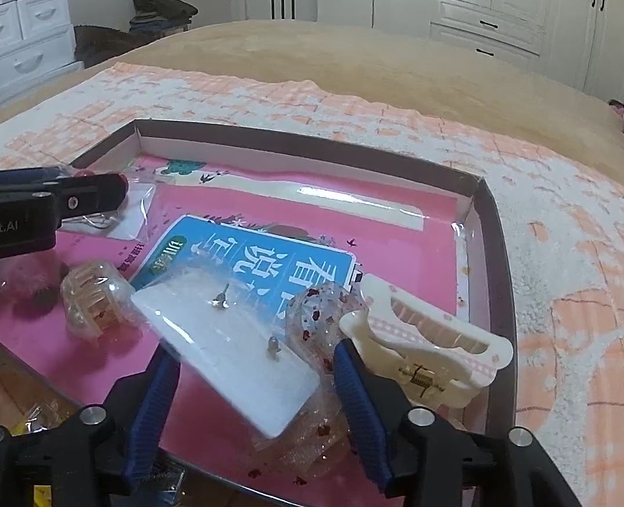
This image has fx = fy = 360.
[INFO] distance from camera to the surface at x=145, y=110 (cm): 39.5
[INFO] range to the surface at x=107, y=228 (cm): 15.5
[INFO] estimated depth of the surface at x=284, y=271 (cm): 20.4
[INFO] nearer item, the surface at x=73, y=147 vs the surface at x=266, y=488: surface at x=266, y=488
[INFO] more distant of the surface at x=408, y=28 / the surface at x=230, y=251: surface at x=408, y=28
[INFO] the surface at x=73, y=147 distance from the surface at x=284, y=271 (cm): 29.9
